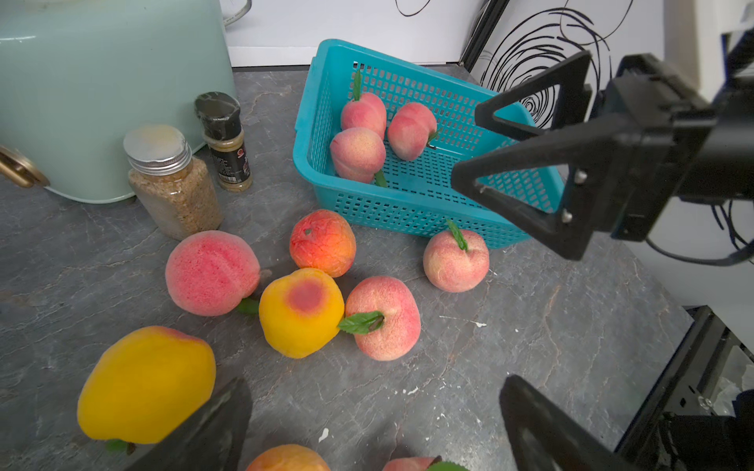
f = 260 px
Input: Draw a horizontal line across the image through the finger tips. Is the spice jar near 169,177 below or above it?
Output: above
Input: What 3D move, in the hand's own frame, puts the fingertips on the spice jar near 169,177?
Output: left by 17.2 centimeters, up by 3.1 centimeters and forward by 15.6 centimeters
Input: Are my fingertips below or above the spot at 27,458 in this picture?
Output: above
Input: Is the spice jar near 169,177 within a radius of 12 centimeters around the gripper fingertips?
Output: nope
